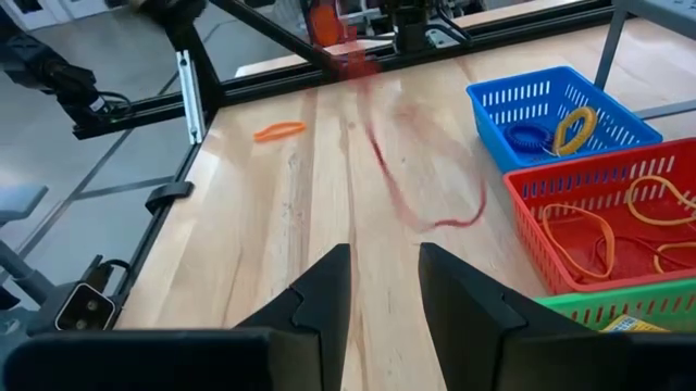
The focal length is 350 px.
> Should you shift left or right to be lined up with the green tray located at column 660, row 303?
right
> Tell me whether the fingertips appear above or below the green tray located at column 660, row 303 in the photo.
above
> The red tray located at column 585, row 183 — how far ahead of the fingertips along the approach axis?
roughly 0.175 m
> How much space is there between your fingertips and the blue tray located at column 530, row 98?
roughly 0.375 m
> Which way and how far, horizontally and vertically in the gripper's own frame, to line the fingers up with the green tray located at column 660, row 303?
0.167 m to the right, then 0.071 m down
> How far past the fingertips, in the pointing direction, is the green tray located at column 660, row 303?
roughly 0.069 m
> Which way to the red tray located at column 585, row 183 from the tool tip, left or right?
right
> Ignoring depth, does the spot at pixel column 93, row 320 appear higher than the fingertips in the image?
no
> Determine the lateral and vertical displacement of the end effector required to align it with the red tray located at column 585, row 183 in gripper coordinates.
0.182 m to the right, then 0.034 m down
